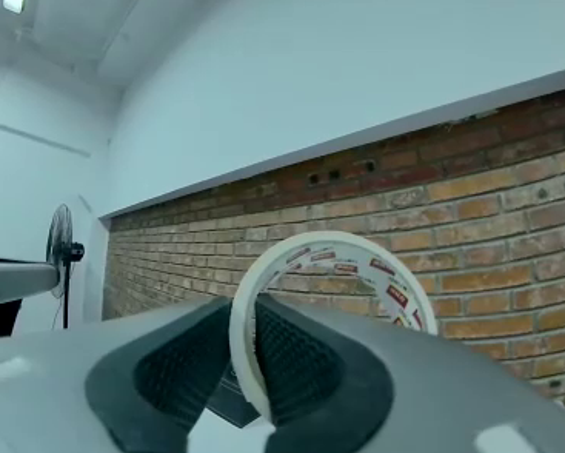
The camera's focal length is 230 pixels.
Check whether the distance from the camera to the surface at <63, 271> exceeds 3 metres. (Y/N)
N
Distance from the surface at <143, 87> to the surface at <74, 142> (metres)?
About 1.16 metres.
I need the actual distance from the surface at <282, 250> to the surface at <63, 271>, not the on-screen one. Use metres.
Roughly 2.49 metres.
Give me the range from the camera to the surface at <143, 87>. Use metres.
It's 1.85 metres away.
What distance is the surface at <51, 174> from the camera at (metres)?
Looks like 1.79 metres.
Camera distance of the surface at <157, 145> (metres)?
The depth is 1.36 metres.
